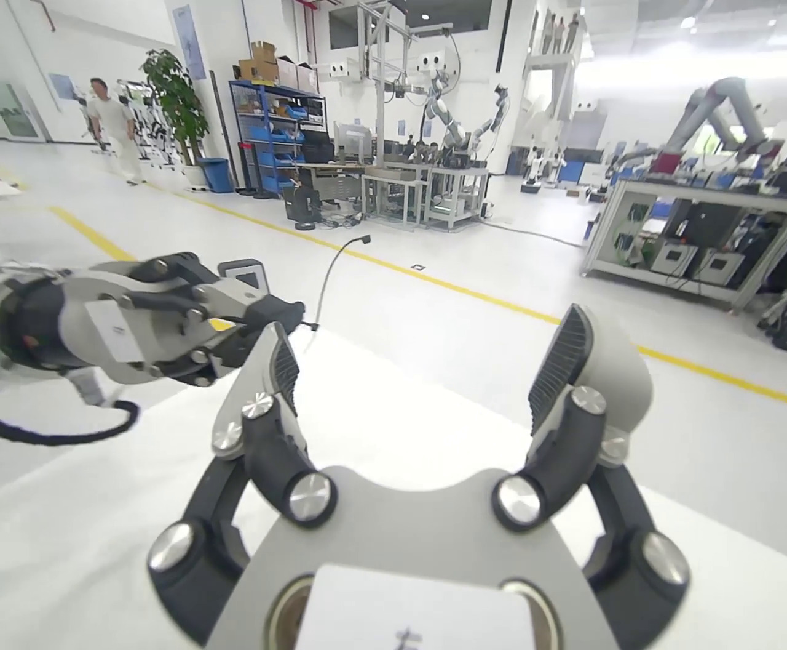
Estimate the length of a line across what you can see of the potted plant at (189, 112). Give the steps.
True span ≈ 50.7 cm
Opposite edges: (168, 121), (202, 107)
Span in pixels = √((202 - 168)² + (121 - 107)²) = 37 px
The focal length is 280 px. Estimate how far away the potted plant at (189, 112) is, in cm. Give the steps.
Distance from the camera = focal length × true span / span in pixels = 280 × 50.7 / 37 = 383.7 cm
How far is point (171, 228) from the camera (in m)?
2.98
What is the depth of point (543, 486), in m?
0.06
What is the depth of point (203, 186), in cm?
451.6
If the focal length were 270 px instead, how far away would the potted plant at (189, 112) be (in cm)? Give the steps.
Distance from the camera = focal length × true span / span in pixels = 270 × 50.7 / 37 = 370.0 cm
